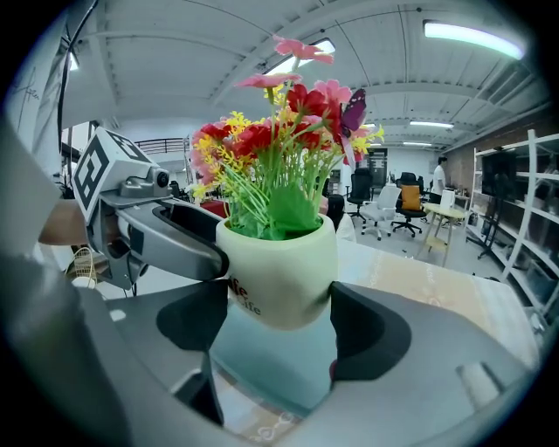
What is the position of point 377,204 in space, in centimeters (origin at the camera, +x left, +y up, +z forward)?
(-188.7, 28.4, 218.3)

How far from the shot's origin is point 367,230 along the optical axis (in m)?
2.14

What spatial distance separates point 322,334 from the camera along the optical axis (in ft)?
0.54

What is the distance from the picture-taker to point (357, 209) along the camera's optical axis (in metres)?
2.87

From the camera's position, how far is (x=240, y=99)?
2417 millimetres

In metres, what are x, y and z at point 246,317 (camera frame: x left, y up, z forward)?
(0.058, -0.177, 0.205)

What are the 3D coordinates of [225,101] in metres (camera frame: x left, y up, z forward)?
(1.247, 2.772, 2.376)

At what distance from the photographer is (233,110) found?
9.400 feet

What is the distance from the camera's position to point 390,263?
29.8cm

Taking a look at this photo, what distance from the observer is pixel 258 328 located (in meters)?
0.18

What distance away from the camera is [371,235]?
6.812ft

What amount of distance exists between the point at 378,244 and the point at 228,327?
7.639ft

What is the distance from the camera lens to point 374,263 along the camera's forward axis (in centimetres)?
31.4
